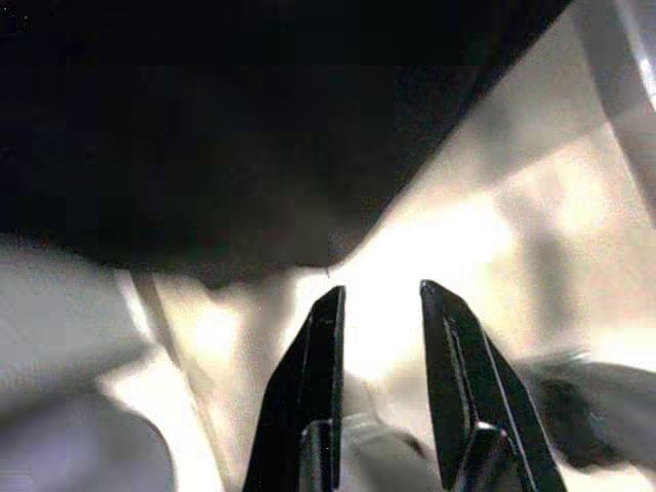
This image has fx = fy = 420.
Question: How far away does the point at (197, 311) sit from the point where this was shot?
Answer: 66.3 cm

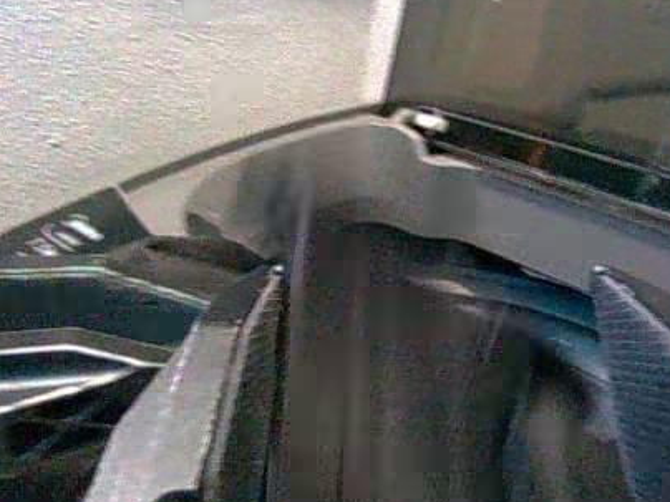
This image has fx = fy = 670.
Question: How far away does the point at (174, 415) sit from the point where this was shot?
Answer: 7.6 cm

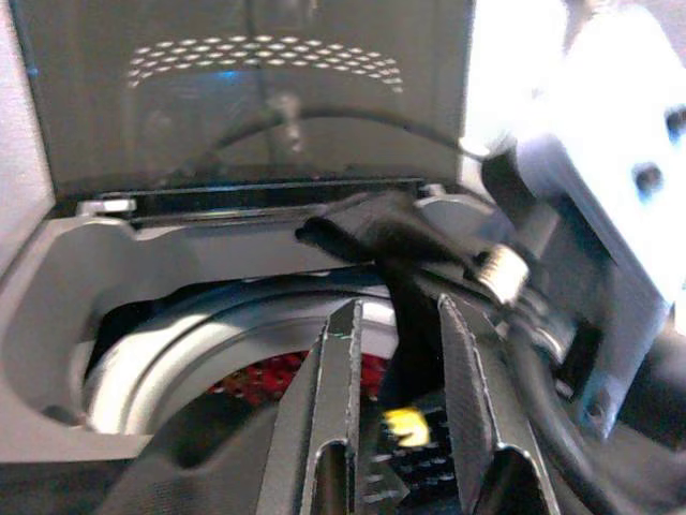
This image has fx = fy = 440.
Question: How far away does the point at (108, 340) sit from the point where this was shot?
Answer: 42.3 cm

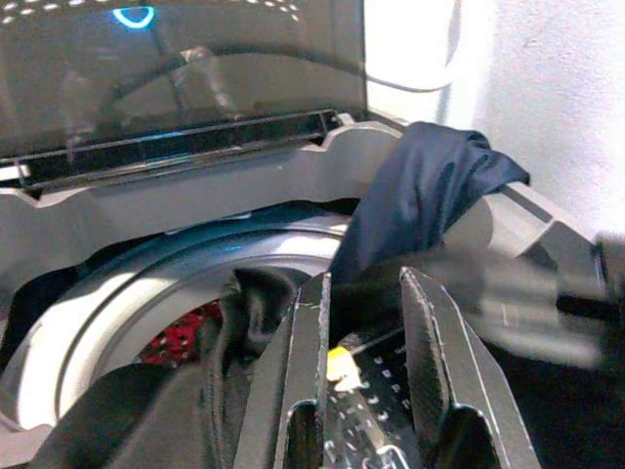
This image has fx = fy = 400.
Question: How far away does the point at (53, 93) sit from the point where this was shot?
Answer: 36.1 cm

